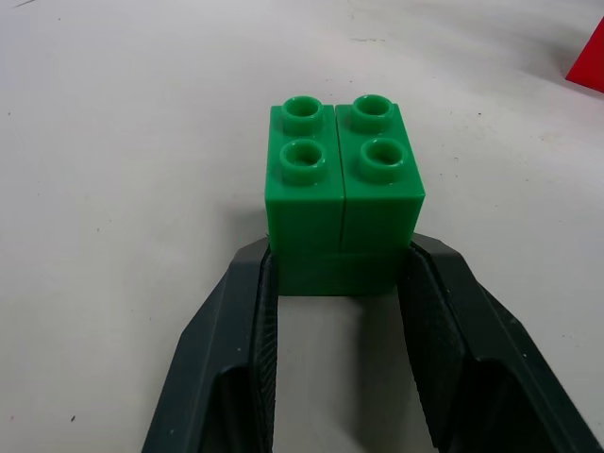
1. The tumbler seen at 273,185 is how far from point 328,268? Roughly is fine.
Can't see any tumbler
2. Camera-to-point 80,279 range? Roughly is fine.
About 4 in
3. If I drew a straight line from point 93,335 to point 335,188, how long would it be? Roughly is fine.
About 3 in
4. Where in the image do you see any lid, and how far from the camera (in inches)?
No lid in view
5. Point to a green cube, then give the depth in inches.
339,193, 3 in
